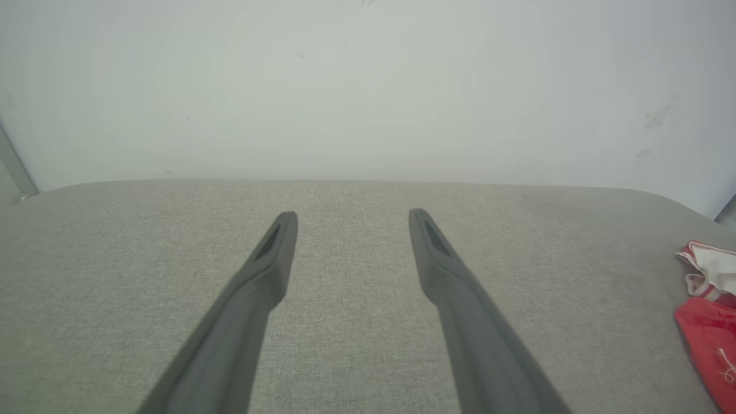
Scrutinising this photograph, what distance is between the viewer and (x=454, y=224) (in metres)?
0.342

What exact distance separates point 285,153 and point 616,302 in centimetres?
53.8

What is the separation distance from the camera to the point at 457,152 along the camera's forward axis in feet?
2.022

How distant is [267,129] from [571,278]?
518mm

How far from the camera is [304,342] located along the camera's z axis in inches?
7.87

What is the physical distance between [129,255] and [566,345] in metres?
0.385

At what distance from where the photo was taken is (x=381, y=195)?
39.5cm

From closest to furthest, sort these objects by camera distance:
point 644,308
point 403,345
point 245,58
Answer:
point 403,345 < point 644,308 < point 245,58

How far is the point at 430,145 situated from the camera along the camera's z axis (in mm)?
599

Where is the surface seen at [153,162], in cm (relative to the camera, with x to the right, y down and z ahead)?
(-41.9, -7.2, 54.6)

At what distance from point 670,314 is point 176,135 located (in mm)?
736

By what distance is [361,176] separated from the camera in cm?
61.3

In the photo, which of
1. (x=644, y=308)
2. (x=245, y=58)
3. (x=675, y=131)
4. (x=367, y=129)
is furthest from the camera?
(x=675, y=131)

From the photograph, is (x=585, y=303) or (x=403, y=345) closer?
(x=403, y=345)

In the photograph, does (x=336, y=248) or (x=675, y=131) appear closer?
(x=336, y=248)

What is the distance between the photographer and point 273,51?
47.5 centimetres

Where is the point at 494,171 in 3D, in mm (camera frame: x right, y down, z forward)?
(298, -63, 657)

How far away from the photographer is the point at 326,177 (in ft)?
1.985

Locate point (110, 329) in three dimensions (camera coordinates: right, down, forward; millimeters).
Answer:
(-185, 94, 195)

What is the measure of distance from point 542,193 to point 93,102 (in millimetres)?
785

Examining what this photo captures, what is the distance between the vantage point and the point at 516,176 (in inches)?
26.49

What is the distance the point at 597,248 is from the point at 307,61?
0.506 meters
